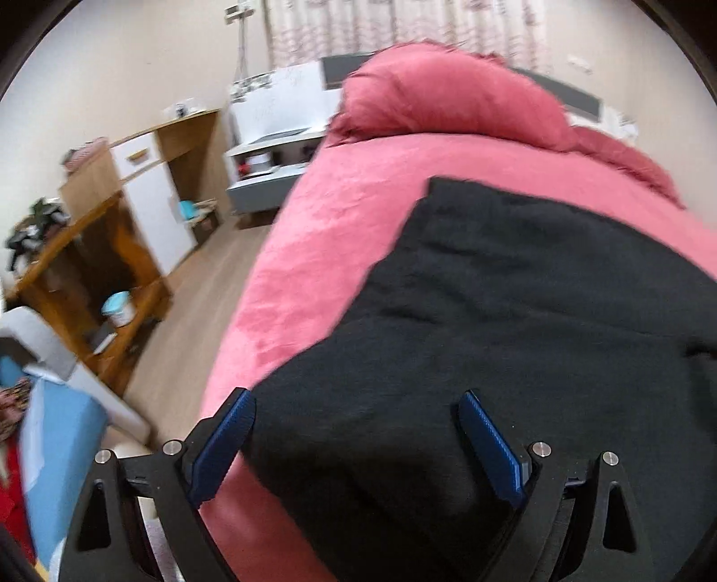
(1) Looking from the camera, how much further away is the surface at (x=319, y=79) than the surface at (x=188, y=393) in centimetres? Leave out the unit.
Solution: 37.4
(2) In terms of distance to the camera, which is greater: the surface at (x=208, y=273) or the surface at (x=339, y=144)?
Solution: surface at (x=208, y=273)
(3) Guess how far the surface at (x=382, y=241) is from the lens. Give it in centimetres. Leave out the unit.
Solution: 25.1
(4) I want to know how far the surface at (x=240, y=145) is from the camera. Give it in centimetres. Leave out the unit.
Solution: 125.9
